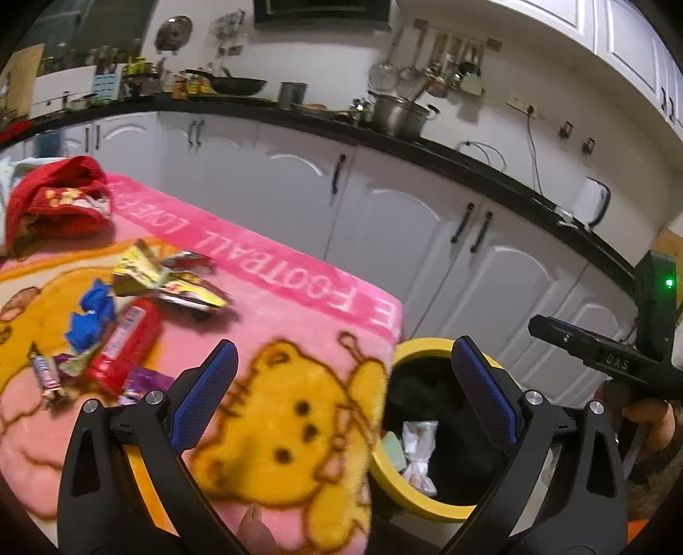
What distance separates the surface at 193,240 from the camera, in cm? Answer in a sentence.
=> From where the picture was taken, the surface at 193,240 is about 33.0 centimeters away.
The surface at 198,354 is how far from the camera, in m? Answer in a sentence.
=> Seen from the camera, the surface at 198,354 lies at a depth of 0.195 meters.
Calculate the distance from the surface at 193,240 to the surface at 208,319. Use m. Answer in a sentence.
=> The 3D distance between the surface at 193,240 and the surface at 208,319 comes to 0.158 meters.
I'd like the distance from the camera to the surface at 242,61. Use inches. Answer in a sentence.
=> The surface at 242,61 is at a depth of 49.2 inches.
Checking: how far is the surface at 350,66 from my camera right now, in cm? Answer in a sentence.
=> The depth of the surface at 350,66 is 104.7 centimeters.
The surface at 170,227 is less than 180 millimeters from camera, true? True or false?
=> false
